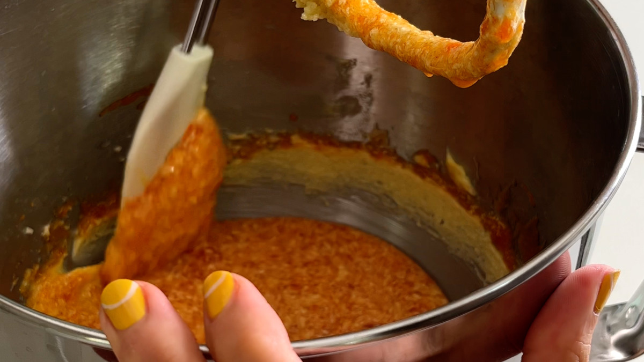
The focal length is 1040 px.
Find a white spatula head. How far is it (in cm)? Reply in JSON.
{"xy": [166, 116], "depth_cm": 32.1}
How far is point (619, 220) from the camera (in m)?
0.34
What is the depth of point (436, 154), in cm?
35.7
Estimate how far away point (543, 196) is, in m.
0.31
